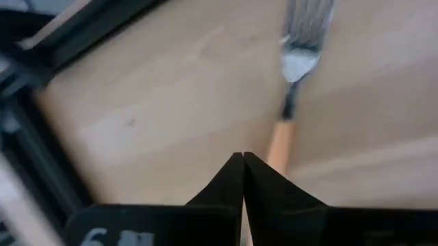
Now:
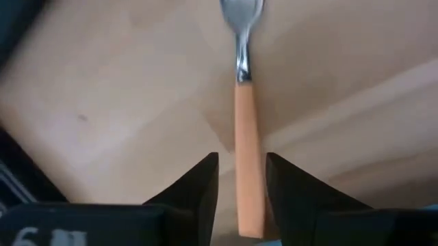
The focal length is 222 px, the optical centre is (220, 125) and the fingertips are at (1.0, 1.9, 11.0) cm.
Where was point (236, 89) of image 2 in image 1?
[277, 127]
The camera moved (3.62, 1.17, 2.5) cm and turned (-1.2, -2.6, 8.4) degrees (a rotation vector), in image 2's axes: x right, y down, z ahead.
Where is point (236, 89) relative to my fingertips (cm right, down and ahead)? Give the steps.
Same point in image 1: (277, 127)
Lens distortion: small
Without the rotation = (277, 127) rotated by (1.2, 2.6, -8.4) degrees = (287, 113)
Disparity in x = 287 - 236 = 51 px
Pixels from centre = 287 - 220 = 67 px
Depth = (focal length * move right - pixels from centre * move ahead) / disparity = (222 * 3.62 - 67 * 2.5) / 51 = (803.64 - 167.5) / 51 = 636.14 / 51 = 12.5 cm
Right of the camera = (x - centre x) * depth / focal length = (236 - 220) * 12.5 / 222 = 0.9 cm
Down from the camera = (y - centre y) * depth / focal length = (89 - 125) * 12.5 / 222 = -2.0 cm
From the fingertips = (right, down, depth) - fingertips = (0.9, -2.0, 12.5) - (1.0, 1.9, 11.0) = (-0.1, -3.9, 1.5) cm
Would closing now pinch that exact spot? no
